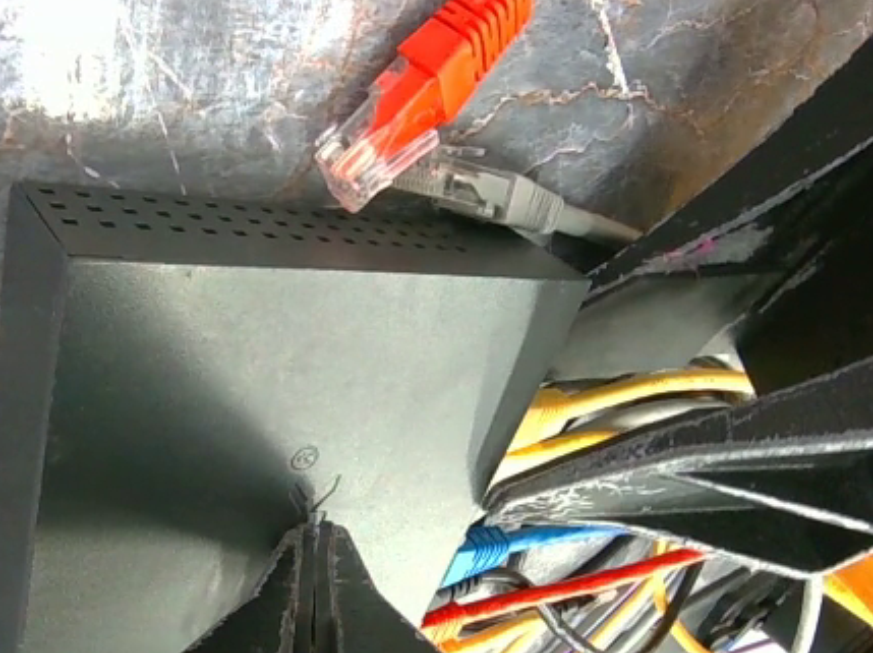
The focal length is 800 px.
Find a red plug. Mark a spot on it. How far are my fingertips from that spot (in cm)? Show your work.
Where the fingertips would meet: pixel (314, 542), depth: about 14.9 cm
Red plug: pixel (448, 53), depth: about 12.2 cm
Ahead = object depth - fingertip depth = 12.2 - 14.9 = -2.7 cm
Right of the fingertips: about 2.1 cm
Down from the fingertips: about -7.8 cm
Straight-line distance = sqrt(ahead^2 + right^2 + down^2) = sqrt((-2.7)^2 + 2.1^2 + (-7.8)^2) = 8.5 cm
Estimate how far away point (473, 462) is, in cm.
16.7
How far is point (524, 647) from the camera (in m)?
0.36
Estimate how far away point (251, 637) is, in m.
0.09
